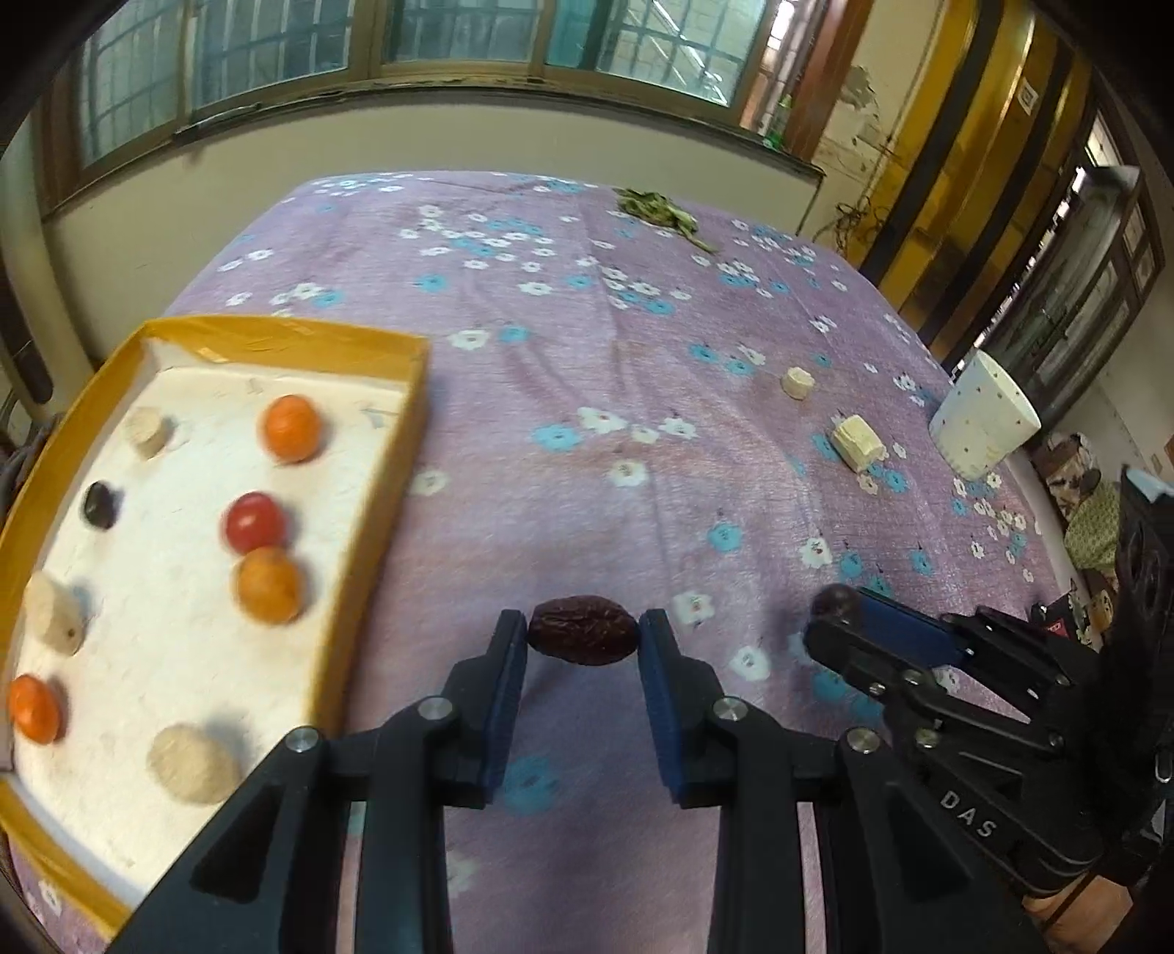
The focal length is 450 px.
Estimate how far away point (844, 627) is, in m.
0.135
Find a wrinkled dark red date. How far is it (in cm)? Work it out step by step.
Pixel: (588, 630)
Opposite edges: (582, 596), (582, 664)
Span in the image = 664 - 596 = 68 px
Physical span ~ 1.9 cm
Distance = focal length * physical span / span in the image = 450 * 1.9 / 68 = 12.6 cm
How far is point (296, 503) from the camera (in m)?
0.188
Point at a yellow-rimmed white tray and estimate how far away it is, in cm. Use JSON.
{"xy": [242, 674], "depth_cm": 13.8}
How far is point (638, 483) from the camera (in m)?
0.235
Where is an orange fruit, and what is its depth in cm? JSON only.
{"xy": [266, 581], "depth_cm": 14.0}
